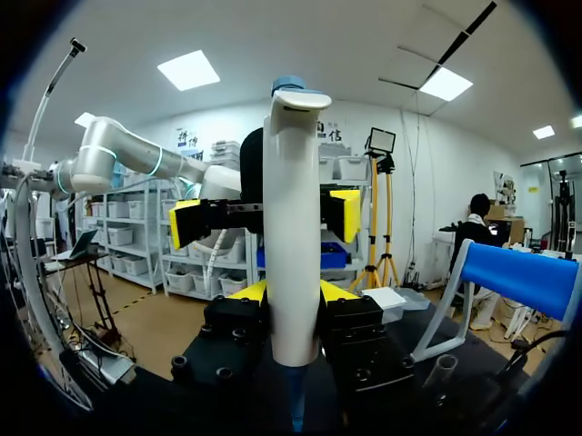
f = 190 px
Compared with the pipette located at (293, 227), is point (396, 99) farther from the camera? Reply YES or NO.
YES
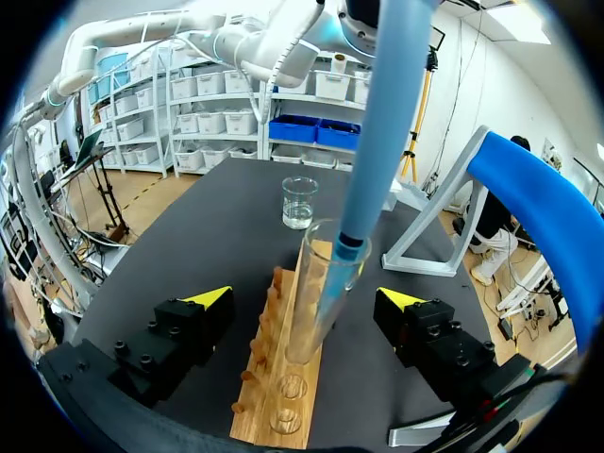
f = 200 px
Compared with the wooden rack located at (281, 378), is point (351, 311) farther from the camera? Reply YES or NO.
YES
